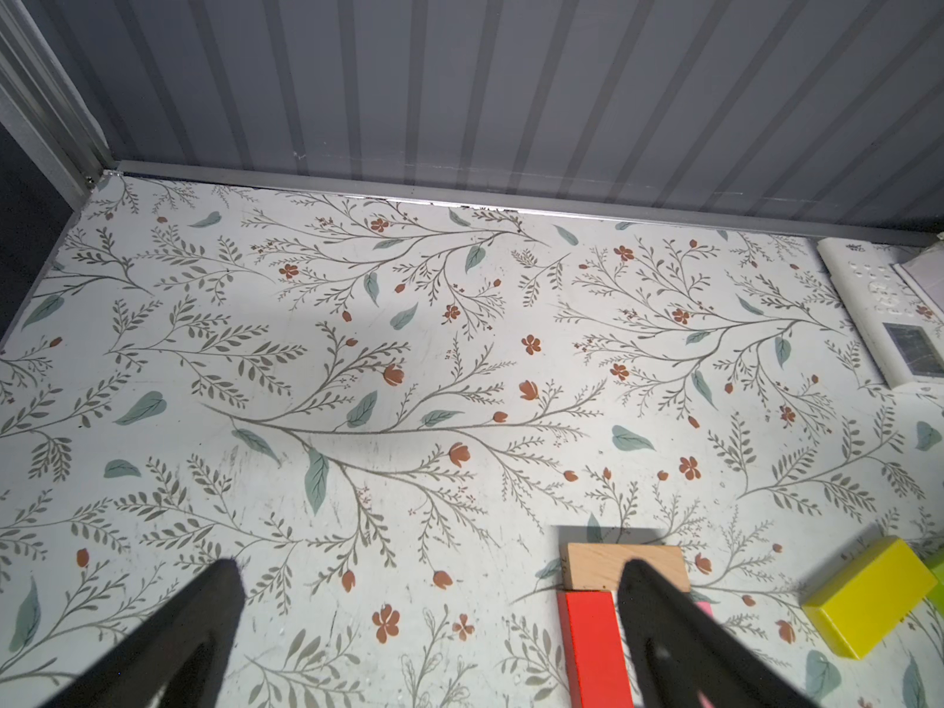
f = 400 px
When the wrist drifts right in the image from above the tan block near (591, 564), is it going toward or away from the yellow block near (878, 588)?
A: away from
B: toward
B
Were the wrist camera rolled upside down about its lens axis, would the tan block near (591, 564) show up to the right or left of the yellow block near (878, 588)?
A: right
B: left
A
